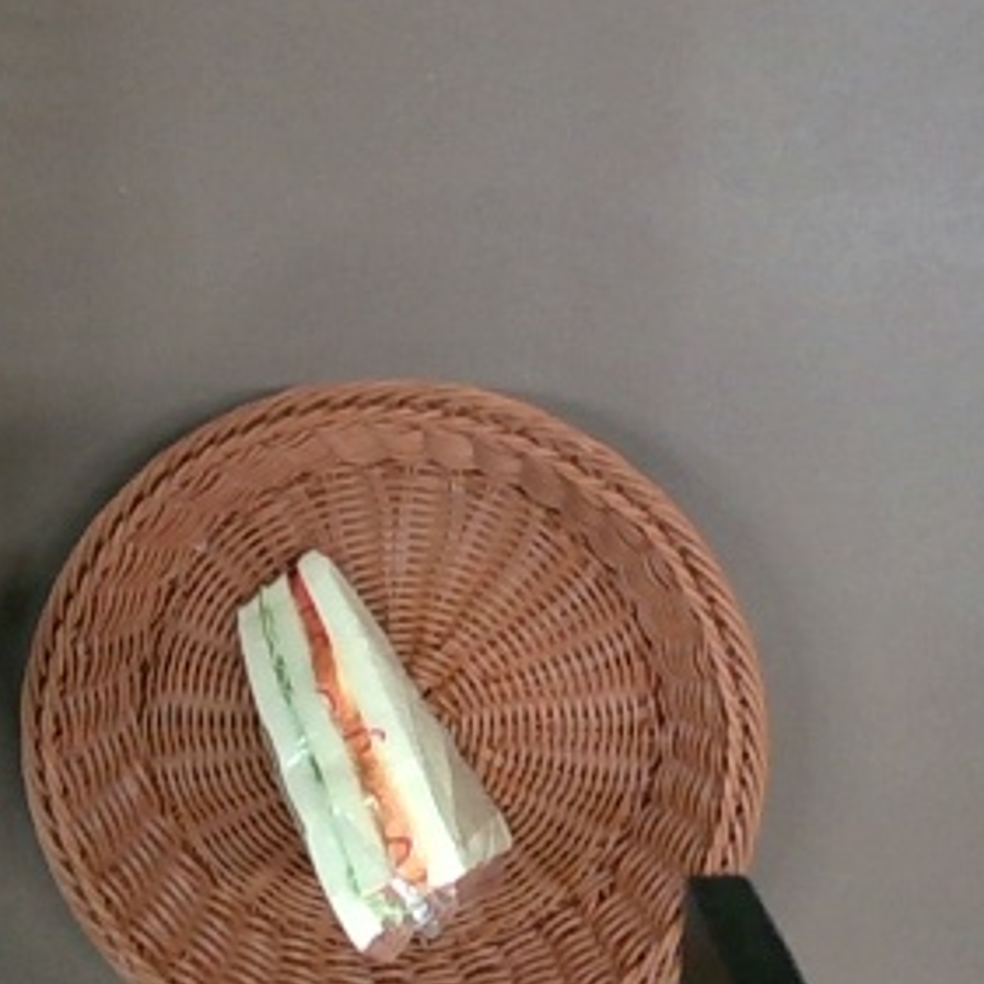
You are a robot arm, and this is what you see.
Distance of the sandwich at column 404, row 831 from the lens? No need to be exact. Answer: Around 472 millimetres
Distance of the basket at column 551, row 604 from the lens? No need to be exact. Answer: Around 562 millimetres
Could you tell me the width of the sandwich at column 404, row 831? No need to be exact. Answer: Around 62 millimetres
